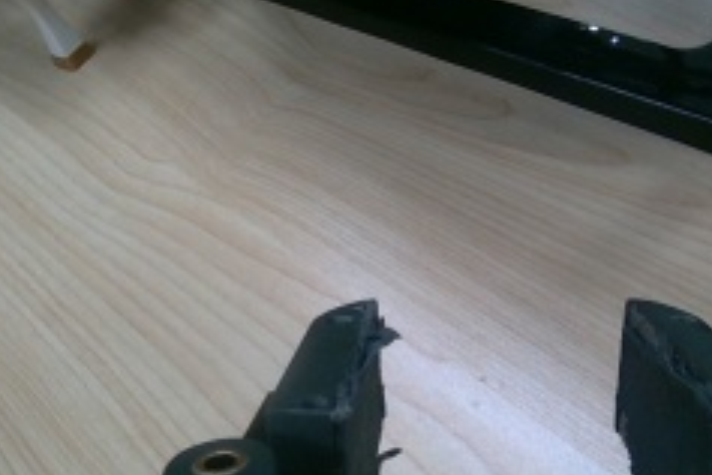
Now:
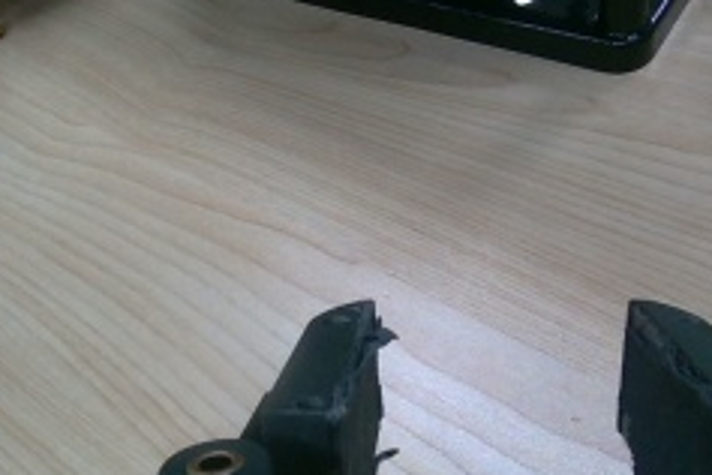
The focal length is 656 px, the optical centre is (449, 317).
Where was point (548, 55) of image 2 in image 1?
[667, 134]
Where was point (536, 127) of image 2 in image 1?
[650, 219]
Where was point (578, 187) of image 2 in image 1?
[697, 299]
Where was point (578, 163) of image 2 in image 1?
[697, 269]
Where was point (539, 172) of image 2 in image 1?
[652, 275]
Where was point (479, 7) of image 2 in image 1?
[591, 72]
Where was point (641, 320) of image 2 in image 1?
on the gripper
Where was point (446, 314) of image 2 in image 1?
[540, 436]
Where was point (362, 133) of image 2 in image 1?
[454, 205]
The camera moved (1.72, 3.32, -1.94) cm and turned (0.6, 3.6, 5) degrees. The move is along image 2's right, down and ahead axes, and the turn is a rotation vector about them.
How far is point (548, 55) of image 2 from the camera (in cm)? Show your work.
Match in image 1: (667, 134)
Lens distortion: small
Corrected for the turn = (667, 134) rotated by (-0.6, -3.6, -5) degrees = (606, 128)
Parallax in y = 128 - 55 = 73 px
Pixels from centre = 128 - 317 = -189 px
Depth = (focal length * move down - pixels from centre * move ahead) / parallax = (656 * 3.32 - (-189) * (-1.94)) / 73 = (2177.92 - 366.66) / 73 = 1811.26 / 73 = 24.8 cm
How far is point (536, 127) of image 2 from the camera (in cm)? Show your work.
Match in image 1: (650, 219)
Lens distortion: small
Corrected for the turn = (650, 219) rotated by (-0.6, -3.6, -5) degrees = (597, 213)
Parallax in y = 213 - 127 = 86 px
Pixels from centre = 213 - 317 = -104 px
Depth = (focal length * move down - pixels from centre * move ahead) / parallax = (656 * 3.32 - (-104) * (-1.94)) / 86 = (2177.92 - 201.76) / 86 = 1976.16 / 86 = 23.0 cm
